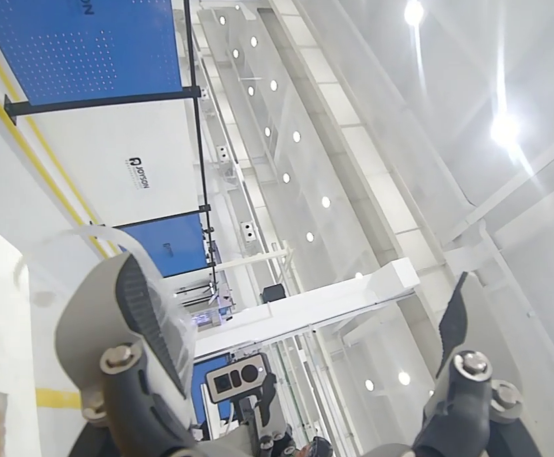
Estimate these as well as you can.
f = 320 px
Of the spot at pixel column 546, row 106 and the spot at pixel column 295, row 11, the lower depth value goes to the spot at pixel column 546, row 106.
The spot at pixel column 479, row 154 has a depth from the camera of 6.86 m.
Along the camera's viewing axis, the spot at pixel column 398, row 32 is 7.90 m out.
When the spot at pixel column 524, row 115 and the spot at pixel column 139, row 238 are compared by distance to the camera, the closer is the spot at pixel column 139, row 238.
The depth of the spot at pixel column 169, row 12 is 1.87 m.
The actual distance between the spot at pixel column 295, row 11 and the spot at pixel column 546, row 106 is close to 7.67 m.
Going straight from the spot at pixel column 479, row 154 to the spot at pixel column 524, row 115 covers 1.23 m.
